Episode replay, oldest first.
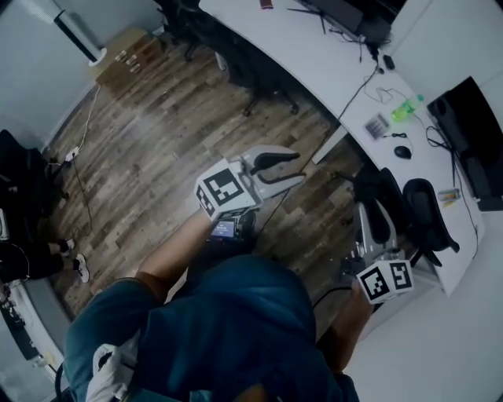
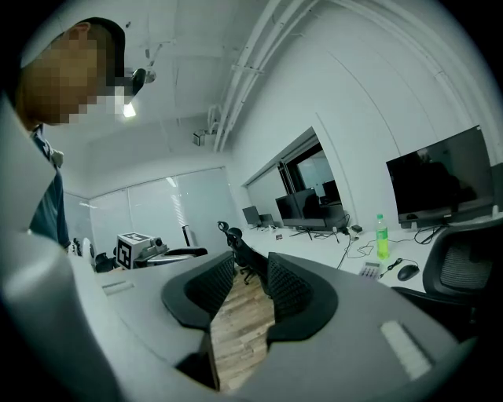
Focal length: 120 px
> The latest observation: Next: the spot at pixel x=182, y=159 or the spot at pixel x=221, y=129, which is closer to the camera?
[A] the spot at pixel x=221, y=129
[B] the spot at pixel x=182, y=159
A
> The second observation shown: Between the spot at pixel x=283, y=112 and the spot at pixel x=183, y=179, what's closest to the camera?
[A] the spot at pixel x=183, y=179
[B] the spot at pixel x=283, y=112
B
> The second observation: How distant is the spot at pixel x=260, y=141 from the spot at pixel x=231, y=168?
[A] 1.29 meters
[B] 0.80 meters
A
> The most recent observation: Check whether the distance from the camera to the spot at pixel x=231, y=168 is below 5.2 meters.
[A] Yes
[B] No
A
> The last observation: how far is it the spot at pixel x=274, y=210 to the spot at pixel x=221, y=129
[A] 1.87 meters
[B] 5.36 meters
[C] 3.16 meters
A
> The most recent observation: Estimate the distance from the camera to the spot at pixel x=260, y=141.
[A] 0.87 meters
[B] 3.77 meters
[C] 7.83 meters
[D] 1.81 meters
D
